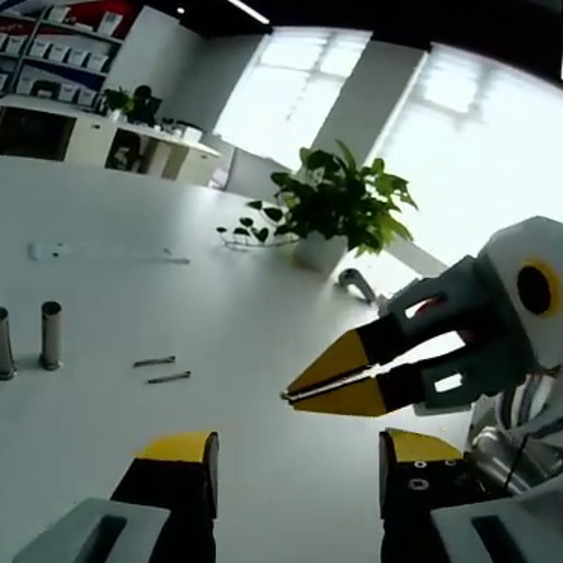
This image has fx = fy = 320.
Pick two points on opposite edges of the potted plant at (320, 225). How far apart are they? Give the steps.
Actual size ≈ 29.0 cm
Opposite edges: (299, 173), (336, 266)
Size in the image = √((336 − 299)² + (266 − 173)²) = 100 px
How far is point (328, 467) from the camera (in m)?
0.304
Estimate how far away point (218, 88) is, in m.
3.828
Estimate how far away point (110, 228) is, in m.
0.534
